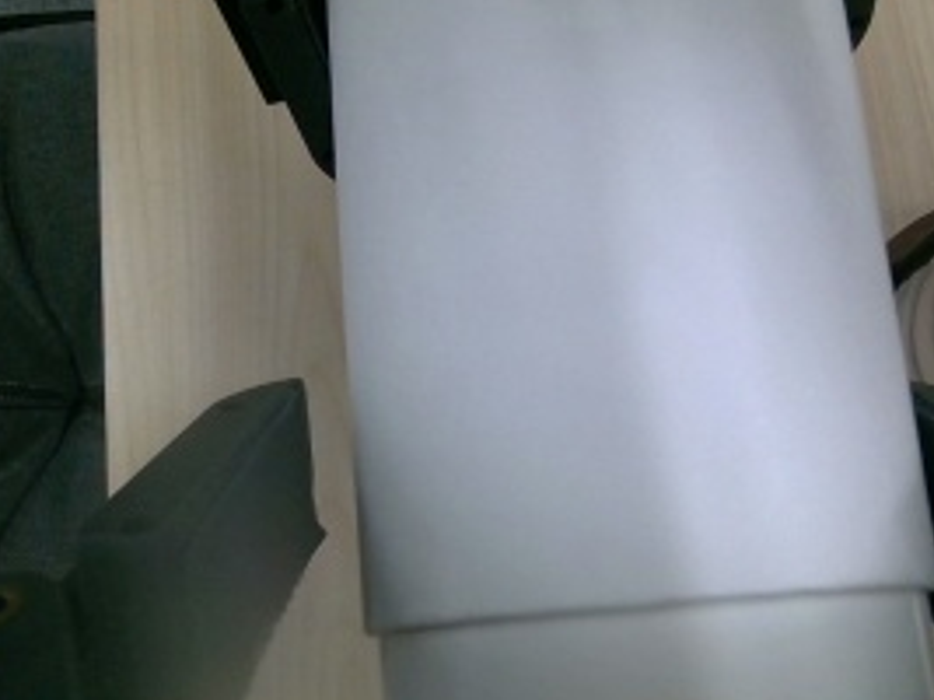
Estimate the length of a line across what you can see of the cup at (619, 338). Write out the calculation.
Real size ≈ 5.9 cm
Edges: (347, 358), (898, 318)
Size in pixels = sqrt((898 - 347)^2 + (358 - 318)^2) = 552 px
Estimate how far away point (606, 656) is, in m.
0.067
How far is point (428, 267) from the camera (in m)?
0.075
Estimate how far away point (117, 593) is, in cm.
6.4
